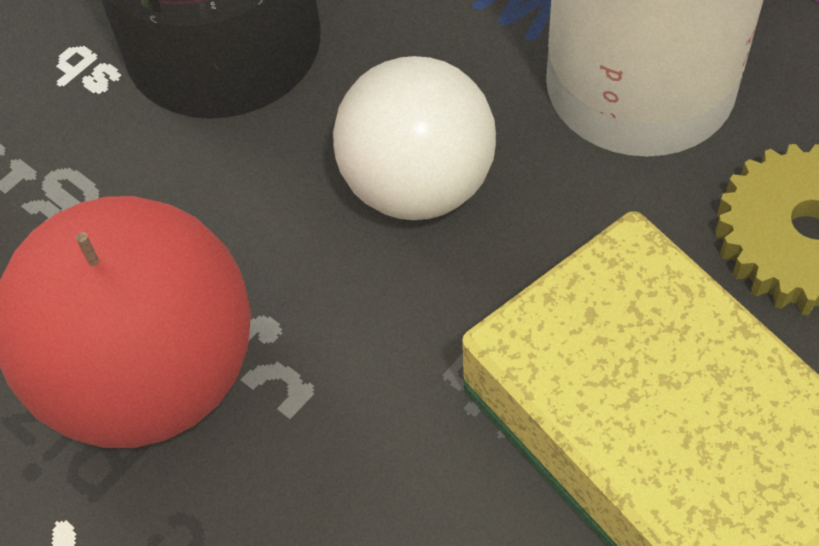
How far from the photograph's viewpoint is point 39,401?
0.939 ft

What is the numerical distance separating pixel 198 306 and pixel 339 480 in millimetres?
59

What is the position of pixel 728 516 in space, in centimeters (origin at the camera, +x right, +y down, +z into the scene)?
(6.8, 5.2, 27.3)

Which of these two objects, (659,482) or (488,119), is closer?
(659,482)

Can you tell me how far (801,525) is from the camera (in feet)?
0.890

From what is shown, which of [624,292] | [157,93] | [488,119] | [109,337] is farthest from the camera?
[157,93]

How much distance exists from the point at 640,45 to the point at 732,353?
0.081 m

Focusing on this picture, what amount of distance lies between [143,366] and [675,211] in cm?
15.2

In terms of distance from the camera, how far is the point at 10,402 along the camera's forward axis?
32.7 cm

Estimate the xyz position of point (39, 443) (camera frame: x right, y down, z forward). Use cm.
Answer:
(-9.3, 4.3, 32.1)

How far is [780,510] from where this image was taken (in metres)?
0.273

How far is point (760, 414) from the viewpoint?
28.5 centimetres

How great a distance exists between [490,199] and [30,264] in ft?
0.418

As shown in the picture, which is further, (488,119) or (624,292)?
(488,119)

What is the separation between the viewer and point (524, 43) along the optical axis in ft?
1.247

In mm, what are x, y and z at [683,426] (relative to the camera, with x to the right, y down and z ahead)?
(61, 34, 284)

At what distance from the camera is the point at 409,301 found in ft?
1.105

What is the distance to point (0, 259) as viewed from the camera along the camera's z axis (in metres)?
0.350

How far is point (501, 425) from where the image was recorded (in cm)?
31.2

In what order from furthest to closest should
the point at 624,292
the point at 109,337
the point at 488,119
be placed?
the point at 488,119, the point at 624,292, the point at 109,337

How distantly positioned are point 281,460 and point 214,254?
56mm

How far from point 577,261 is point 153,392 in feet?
0.342
